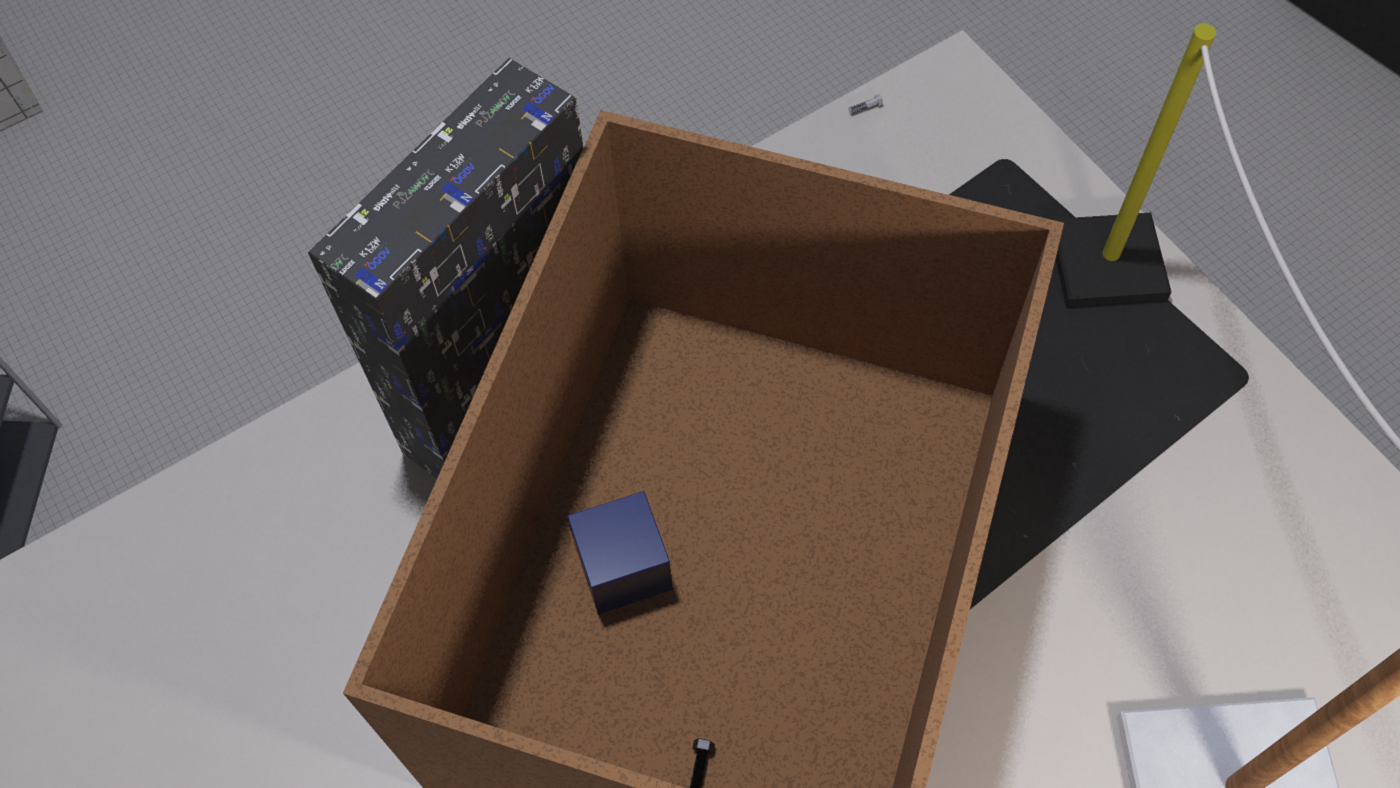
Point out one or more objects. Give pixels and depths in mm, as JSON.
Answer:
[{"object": "block", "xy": [621, 552], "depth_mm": 955}, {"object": "bolt", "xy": [866, 104], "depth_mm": 1191}]

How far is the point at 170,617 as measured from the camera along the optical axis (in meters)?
1.002

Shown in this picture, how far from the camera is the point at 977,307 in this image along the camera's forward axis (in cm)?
97.1

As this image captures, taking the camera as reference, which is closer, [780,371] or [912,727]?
[912,727]

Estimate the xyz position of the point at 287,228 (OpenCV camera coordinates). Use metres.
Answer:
(-0.606, -0.243, 2.111)

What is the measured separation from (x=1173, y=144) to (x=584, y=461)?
1423 mm

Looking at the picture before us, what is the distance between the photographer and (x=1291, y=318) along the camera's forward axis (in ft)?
6.586

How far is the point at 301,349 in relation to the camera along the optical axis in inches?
79.34

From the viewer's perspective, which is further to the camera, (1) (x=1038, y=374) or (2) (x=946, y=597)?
(1) (x=1038, y=374)

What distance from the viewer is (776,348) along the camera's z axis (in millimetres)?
1088

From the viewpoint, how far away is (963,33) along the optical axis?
48.57 inches

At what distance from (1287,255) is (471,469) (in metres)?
1.579

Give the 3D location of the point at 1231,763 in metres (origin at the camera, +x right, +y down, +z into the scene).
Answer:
(0.342, 0.238, 0.925)

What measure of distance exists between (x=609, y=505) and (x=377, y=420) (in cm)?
21.2

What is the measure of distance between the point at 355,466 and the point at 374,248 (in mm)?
278

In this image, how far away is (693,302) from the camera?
1084mm

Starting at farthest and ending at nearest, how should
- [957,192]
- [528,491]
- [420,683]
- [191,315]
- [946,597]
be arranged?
[191,315]
[957,192]
[528,491]
[946,597]
[420,683]

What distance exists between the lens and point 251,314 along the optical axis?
2.044m
